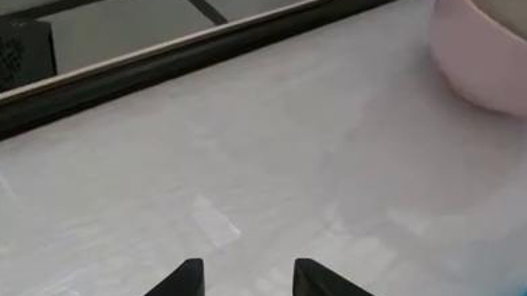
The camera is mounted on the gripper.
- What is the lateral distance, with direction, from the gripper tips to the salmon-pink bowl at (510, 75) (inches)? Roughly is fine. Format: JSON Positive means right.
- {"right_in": 10}
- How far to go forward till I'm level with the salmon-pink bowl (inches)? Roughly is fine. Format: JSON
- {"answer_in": 12}
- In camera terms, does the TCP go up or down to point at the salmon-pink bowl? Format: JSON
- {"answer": "up"}
